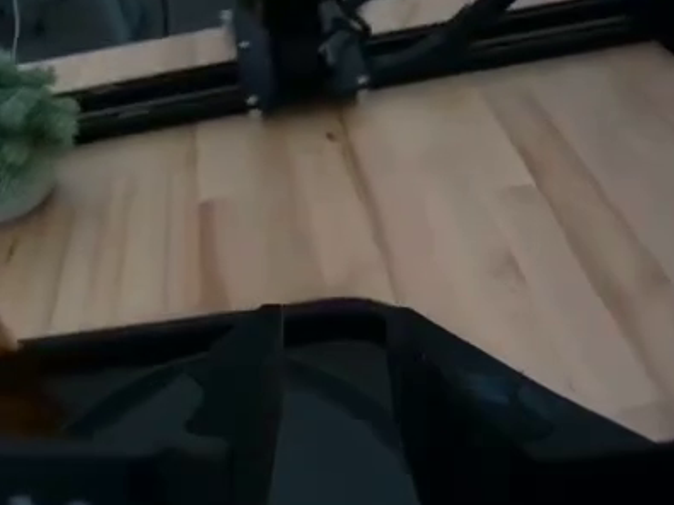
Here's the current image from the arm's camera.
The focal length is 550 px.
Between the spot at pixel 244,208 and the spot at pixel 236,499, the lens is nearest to the spot at pixel 236,499.
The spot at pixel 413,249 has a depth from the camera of 42.1 cm.
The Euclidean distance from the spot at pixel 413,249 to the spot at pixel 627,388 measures 16.2 cm.
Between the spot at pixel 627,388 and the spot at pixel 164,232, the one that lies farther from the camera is the spot at pixel 164,232.
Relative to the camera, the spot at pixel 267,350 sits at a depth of 8.3 cm.
